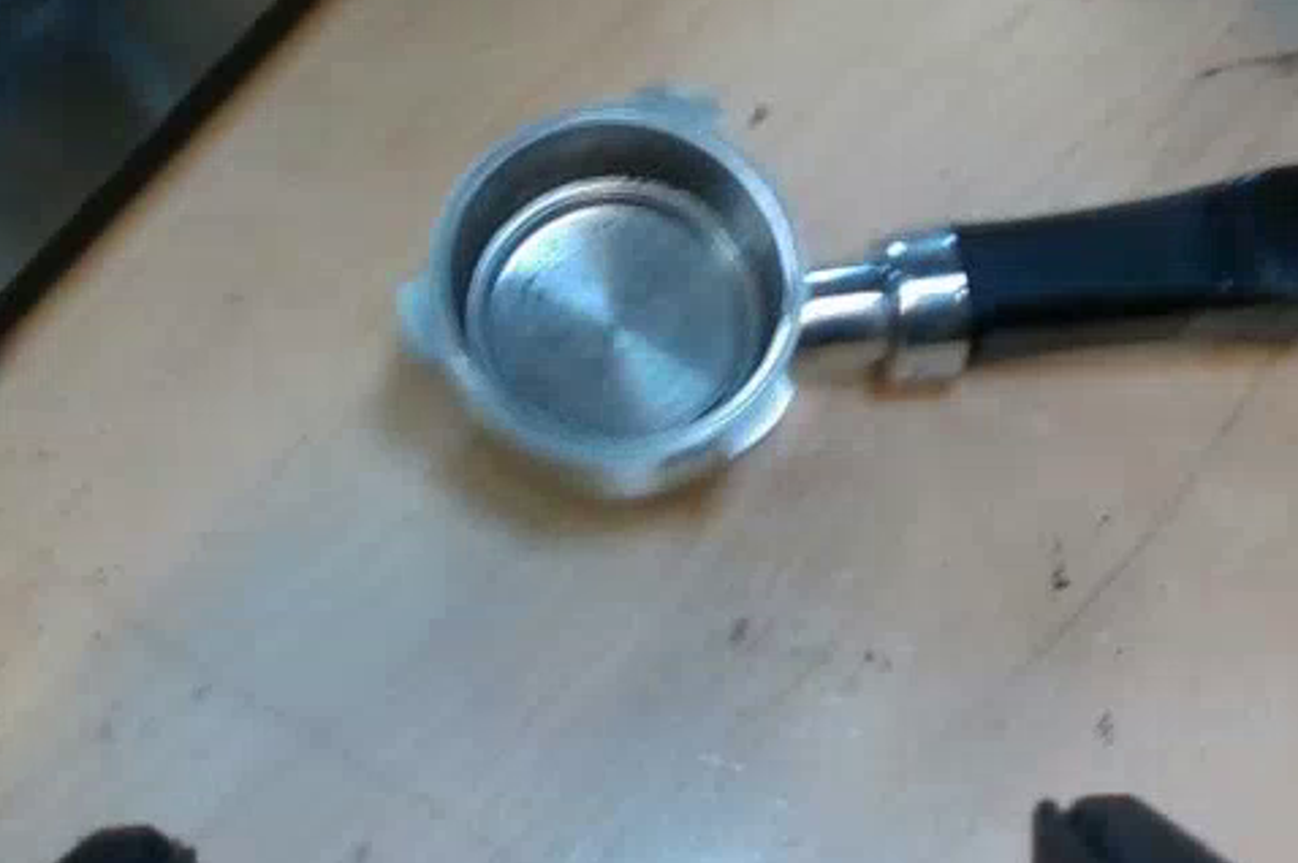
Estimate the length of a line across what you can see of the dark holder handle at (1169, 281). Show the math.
Physical span ~ 2.4 cm
Edge pixels: (1156, 199), (1179, 336)
Span in pixels = sqrt((1179 - 1156)**2 + (336 - 199)**2) = 139 px
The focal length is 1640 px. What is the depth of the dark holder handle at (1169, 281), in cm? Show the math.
Distance = focal length * physical span / span in pixels = 1640 * 2.4 / 139 = 28.3 cm
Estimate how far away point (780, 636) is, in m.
0.28
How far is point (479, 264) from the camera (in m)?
0.27
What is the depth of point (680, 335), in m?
0.28
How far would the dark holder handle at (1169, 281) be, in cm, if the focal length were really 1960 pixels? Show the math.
Distance = focal length * physical span / span in pixels = 1960 * 2.4 / 139 = 33.8 cm
